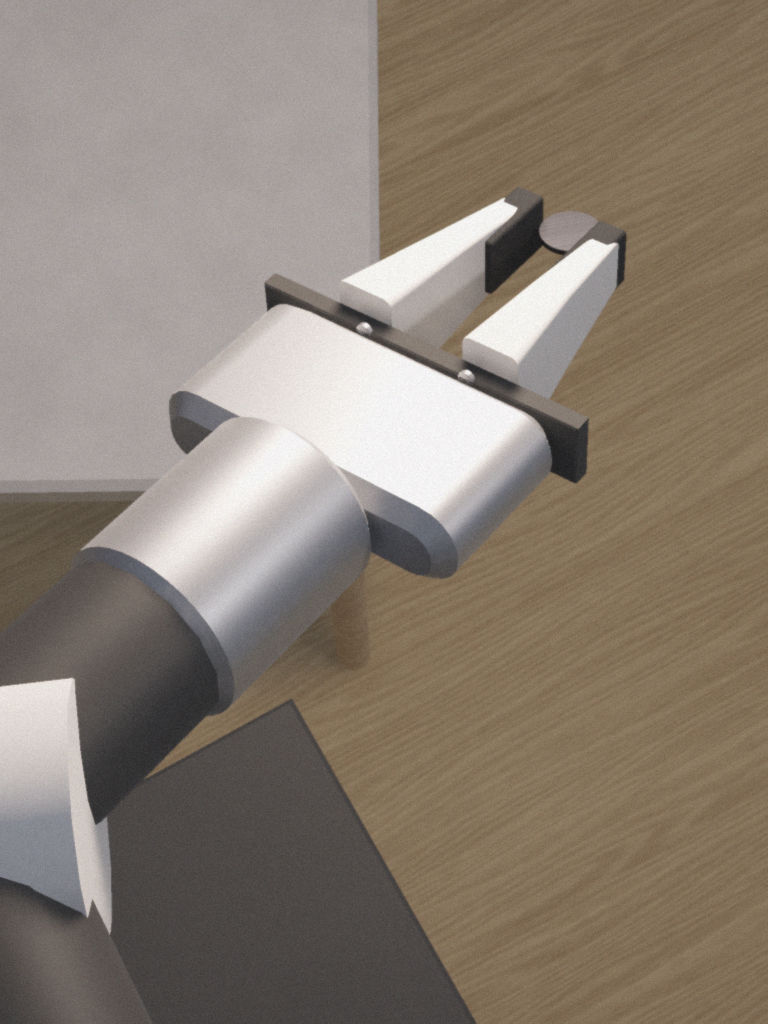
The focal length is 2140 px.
<question>Now determine: the spot at <491, 538> or the coin at <564, 230>, which is farther from the camera?</question>
<answer>The spot at <491, 538></answer>
<question>is the spot at <132, 678> further away than 40 inches from cam</question>
<answer>No</answer>
<question>From this vantage point, how far off is the spot at <137, 1003>? No need to be exact.</question>
<answer>18 inches</answer>
<question>How far is the spot at <132, 678> away from the coin at <564, 230>? No need to be exact.</question>
<answer>8 inches</answer>
<question>Need depth of the spot at <715, 724> from the camera. No need to be exact.</question>
<answer>70 inches</answer>
<question>Depth check: is the spot at <741, 580> in front of the spot at <32, 871> from the camera's point of view?</question>
<answer>No</answer>
<question>I want to know how far the spot at <491, 538> is from the spot at <137, 1003>. No need to be exact.</question>
<answer>54 inches</answer>
<question>Find the distance between the spot at <515, 537> and the camera. No need to be exact.</question>
<answer>72 inches</answer>
